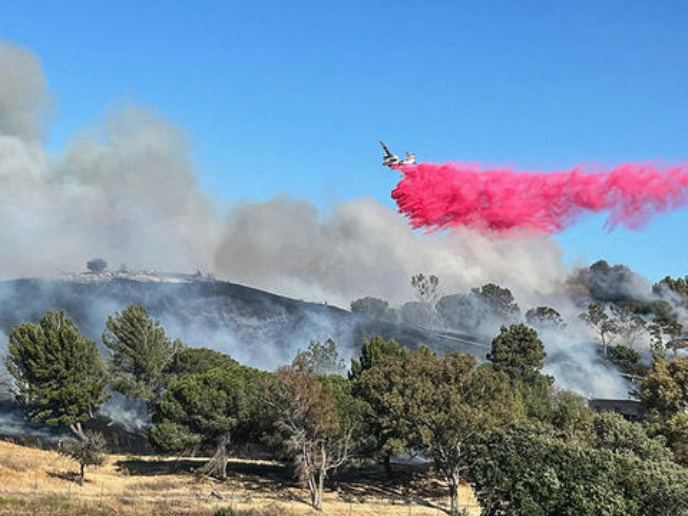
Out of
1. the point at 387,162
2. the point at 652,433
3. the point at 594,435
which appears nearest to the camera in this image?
the point at 387,162

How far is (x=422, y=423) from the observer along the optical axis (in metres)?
63.0

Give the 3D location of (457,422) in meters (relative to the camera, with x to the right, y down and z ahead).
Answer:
(9.75, 14.09, 60.52)

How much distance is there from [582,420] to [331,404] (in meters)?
25.9

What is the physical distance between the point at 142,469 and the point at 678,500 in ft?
175

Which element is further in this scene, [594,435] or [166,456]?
[166,456]

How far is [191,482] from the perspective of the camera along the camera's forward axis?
67.8 m

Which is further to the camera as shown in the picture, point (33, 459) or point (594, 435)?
point (33, 459)

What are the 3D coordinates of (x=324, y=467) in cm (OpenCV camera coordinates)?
(-170, 1826, 6074)

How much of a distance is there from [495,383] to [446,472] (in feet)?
31.2

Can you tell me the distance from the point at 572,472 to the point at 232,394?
124 feet

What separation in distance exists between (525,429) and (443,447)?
12774 mm

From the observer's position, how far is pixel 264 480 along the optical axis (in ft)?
234

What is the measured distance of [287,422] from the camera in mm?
63165

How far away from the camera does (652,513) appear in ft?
148

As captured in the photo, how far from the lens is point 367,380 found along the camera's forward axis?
68.5m

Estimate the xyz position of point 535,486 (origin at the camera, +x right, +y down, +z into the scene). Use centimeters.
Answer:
(1240, 1486, 4607)

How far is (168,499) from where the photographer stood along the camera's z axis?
181 ft

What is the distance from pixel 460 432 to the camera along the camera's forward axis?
61.3 meters

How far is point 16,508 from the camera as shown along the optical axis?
151ft

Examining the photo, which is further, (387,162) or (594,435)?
(594,435)

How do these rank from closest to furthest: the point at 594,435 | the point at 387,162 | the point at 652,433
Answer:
the point at 387,162, the point at 594,435, the point at 652,433

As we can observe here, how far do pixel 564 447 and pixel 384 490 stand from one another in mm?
29333
